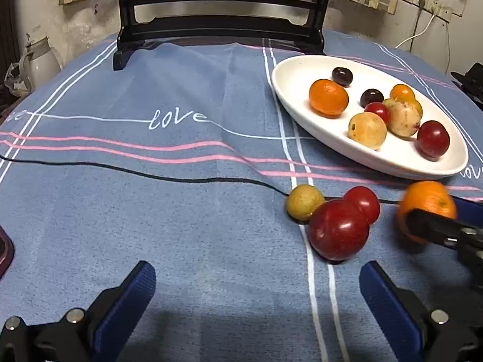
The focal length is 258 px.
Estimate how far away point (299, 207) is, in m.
0.17
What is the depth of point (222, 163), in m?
0.20
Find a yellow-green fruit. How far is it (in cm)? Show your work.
Position in the image: (304, 201)
Opposite edges: (290, 216), (315, 187)
Size in the image = √((315 − 290)² + (216 − 187)²) = 38 px
Physical size ≈ 2.7 cm
Depth = focal length × physical size / size in the image = 258 × 2.7 / 38 = 18.3 cm
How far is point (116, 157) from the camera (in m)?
0.20
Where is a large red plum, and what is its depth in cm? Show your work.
Position in the image: (337, 229)
Opposite edges: (311, 245), (363, 214)
Size in the image = √((363 − 311)² + (245 − 214)²) = 61 px
Physical size ≈ 3.7 cm
Depth = focal length × physical size / size in the image = 258 × 3.7 / 61 = 15.6 cm
